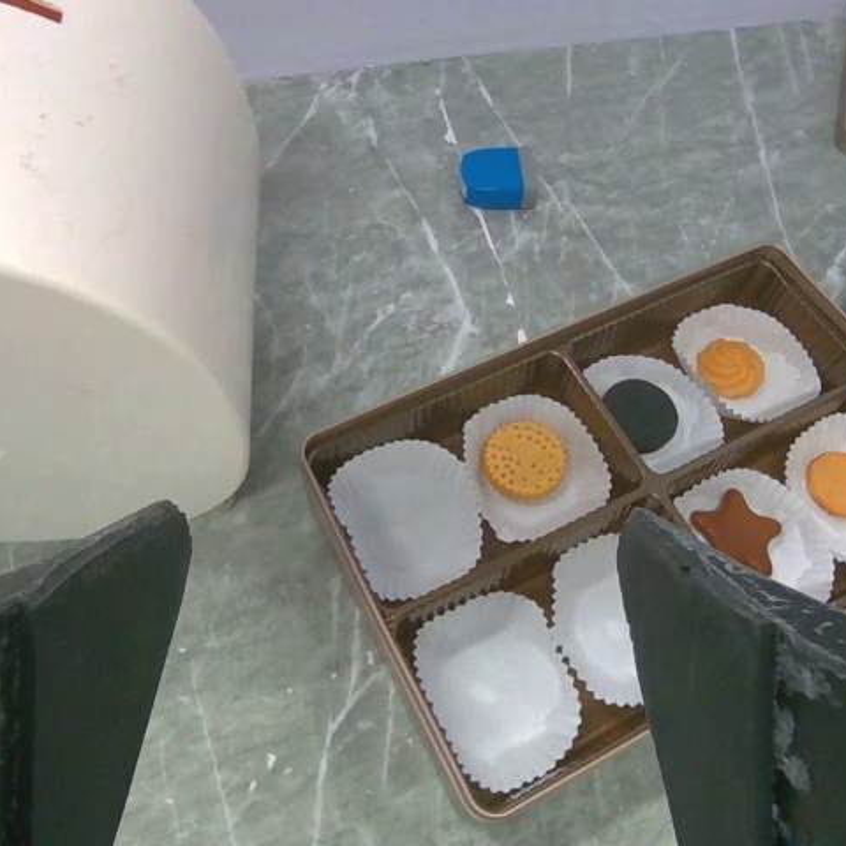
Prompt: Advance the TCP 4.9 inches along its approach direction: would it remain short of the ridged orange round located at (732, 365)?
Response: yep

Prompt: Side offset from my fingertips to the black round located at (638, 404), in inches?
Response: It comes to 5.0 inches right.

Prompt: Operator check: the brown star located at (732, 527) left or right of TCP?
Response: Going by the photo, right.

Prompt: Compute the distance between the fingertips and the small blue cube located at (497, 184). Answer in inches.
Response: Around 16.6 inches, I'd say.

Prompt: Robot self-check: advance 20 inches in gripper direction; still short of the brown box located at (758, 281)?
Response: nope

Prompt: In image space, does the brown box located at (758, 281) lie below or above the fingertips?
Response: In the image, the brown box located at (758, 281) is above the fingertips.

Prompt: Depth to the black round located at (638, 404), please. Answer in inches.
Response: Around 17.9 inches.

